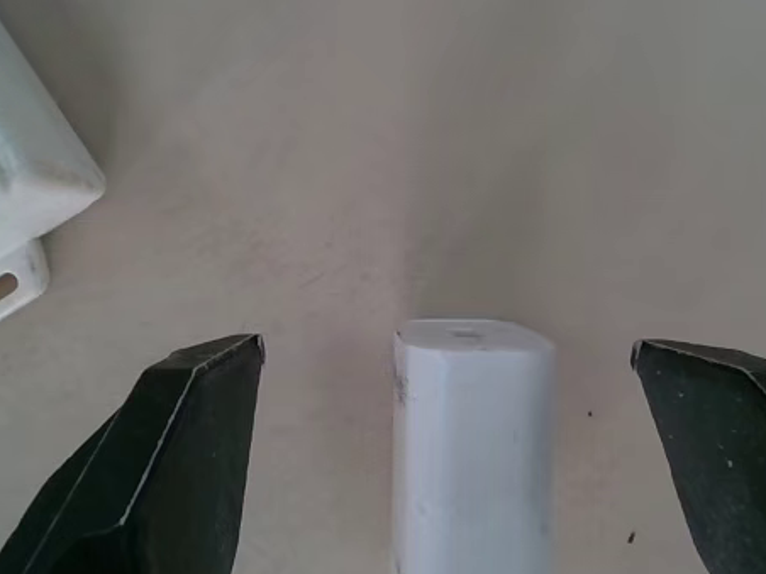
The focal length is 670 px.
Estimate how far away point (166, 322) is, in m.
0.128
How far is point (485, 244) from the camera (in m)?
0.136
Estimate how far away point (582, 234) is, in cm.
13.8
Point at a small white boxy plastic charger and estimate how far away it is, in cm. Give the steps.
Location: (475, 383)
Edge pixels: (393, 485), (551, 486)
Span in pixels = sqrt((551 - 393)^2 + (486 - 485)^2) = 158 px
True span ≈ 2.4 cm
Depth = focal length * true span / span in pixels = 670 * 2.4 / 158 = 10.2 cm
